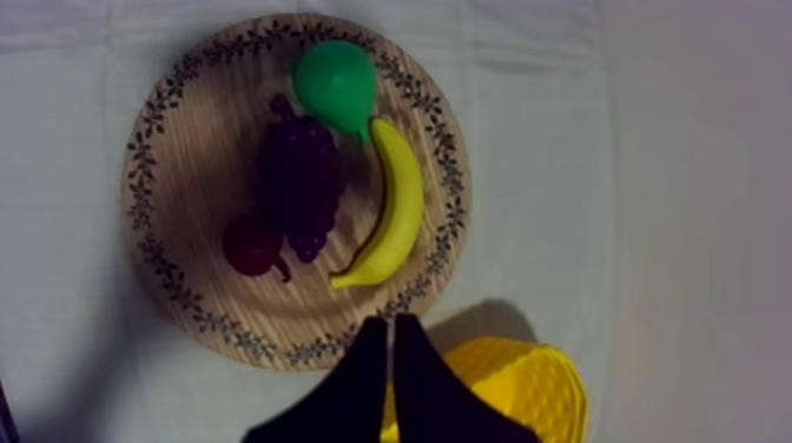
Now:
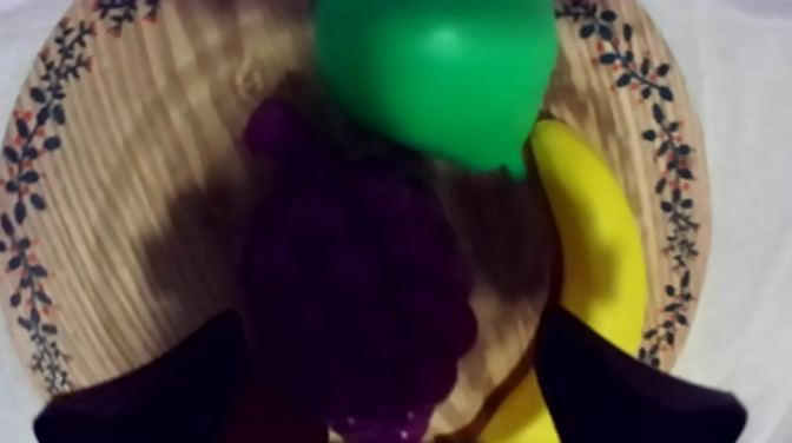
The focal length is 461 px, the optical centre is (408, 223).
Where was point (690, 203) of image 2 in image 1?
[454, 161]
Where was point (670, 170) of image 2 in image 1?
[441, 145]
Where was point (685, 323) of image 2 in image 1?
[462, 226]
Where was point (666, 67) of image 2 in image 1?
[438, 98]
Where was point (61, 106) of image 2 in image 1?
[180, 90]
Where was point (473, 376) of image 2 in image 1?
[347, 238]
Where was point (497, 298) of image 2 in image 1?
[357, 198]
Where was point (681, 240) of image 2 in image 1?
[452, 179]
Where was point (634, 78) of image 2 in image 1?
[421, 103]
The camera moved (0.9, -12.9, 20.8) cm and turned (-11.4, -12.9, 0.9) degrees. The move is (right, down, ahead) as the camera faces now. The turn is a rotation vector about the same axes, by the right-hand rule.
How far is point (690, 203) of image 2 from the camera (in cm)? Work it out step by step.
In image 1: (454, 161)
Lens distortion: too large to triangulate
Depth ≈ 17.2 cm
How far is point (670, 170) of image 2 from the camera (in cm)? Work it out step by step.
In image 1: (441, 145)
Lens distortion: too large to triangulate
Depth ≈ 16.7 cm
